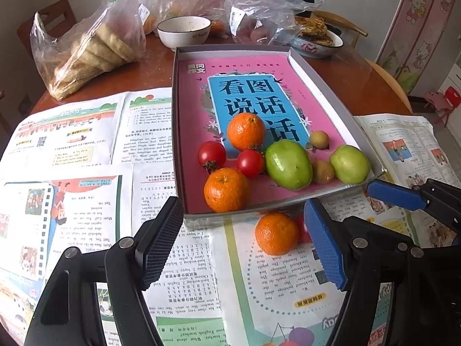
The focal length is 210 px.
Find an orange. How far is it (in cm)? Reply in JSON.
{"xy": [277, 232], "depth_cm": 16.1}
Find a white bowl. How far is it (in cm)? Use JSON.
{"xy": [182, 36], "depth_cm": 34.6}
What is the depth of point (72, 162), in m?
0.20
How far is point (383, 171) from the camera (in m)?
0.21
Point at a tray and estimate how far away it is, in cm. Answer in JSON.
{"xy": [218, 82], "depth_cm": 32.2}
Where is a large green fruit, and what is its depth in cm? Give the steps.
Location: (288, 165)
Opposite edges: (278, 141), (298, 189)
Size in the image = sqrt((298 - 278)**2 + (189 - 141)**2) = 52 px
True size ~ 5.1 cm
Distance from the camera = focal length * true size / size in the image = 210 * 5.1 / 52 = 20.6 cm
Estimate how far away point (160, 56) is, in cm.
38.6
